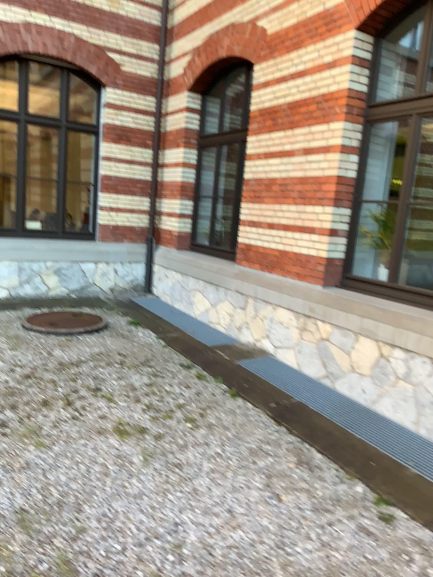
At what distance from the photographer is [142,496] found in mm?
2598

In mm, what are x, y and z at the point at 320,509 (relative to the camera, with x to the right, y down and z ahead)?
(579, 1258, 2619)

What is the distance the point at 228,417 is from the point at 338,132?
9.16 ft

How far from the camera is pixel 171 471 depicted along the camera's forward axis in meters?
2.86

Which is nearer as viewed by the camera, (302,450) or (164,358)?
(302,450)

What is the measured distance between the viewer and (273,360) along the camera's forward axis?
497 centimetres

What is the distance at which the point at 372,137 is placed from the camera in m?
4.60

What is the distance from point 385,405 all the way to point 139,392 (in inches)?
79.8

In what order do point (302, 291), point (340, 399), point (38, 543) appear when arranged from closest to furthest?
point (38, 543) → point (340, 399) → point (302, 291)

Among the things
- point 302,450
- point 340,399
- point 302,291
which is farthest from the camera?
point 302,291

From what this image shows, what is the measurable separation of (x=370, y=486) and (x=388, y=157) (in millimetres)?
2904

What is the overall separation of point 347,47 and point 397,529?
12.9 ft

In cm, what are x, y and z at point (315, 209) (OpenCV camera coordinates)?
(100, -73, 473)

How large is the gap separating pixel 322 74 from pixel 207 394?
321cm

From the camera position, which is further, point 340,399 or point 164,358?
point 164,358

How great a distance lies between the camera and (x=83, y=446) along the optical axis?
10.0 ft

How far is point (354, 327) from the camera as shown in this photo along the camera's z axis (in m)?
4.20

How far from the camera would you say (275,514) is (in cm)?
255

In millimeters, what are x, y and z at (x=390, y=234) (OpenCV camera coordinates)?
(1583, -433, 4293)

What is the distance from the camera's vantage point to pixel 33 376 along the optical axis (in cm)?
407

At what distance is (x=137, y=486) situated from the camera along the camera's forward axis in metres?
2.67

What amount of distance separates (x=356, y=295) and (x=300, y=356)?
34.0 inches

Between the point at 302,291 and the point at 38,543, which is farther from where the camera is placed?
the point at 302,291
